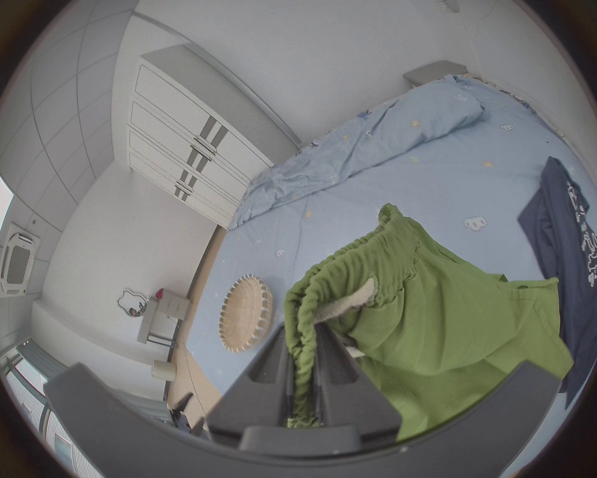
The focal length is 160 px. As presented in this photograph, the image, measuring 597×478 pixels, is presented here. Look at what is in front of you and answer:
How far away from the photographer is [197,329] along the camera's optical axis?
32.01 inches

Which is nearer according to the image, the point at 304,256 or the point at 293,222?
the point at 304,256

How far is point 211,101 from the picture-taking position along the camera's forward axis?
87.6cm

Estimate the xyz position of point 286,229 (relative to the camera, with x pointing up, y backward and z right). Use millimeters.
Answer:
(43, -686, -46)

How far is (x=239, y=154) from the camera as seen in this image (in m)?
1.215

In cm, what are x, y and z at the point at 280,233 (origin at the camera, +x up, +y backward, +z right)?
(2.8, -71.0, -7.6)

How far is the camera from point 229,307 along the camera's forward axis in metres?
0.594

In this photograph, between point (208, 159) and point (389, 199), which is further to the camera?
point (208, 159)

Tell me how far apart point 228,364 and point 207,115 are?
1.524 m

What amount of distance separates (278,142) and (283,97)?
433mm

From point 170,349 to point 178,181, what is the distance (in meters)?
2.958

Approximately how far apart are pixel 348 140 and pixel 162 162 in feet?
6.293

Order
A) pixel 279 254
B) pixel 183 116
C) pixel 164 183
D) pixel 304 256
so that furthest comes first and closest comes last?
pixel 164 183, pixel 183 116, pixel 279 254, pixel 304 256

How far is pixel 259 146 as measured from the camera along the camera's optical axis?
1168mm

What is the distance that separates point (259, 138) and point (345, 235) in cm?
118.4

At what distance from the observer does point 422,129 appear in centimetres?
37.8

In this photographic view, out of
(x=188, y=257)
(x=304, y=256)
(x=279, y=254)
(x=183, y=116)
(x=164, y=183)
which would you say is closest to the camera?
(x=304, y=256)

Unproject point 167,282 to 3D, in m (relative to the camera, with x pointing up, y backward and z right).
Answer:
(-0.775, -2.355, -2.344)

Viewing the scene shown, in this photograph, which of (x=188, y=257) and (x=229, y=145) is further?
(x=188, y=257)

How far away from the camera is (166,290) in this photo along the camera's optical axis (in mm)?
2325

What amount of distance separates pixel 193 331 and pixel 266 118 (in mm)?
1843

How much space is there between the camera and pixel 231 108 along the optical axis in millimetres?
1004

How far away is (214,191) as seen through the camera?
65.47 inches
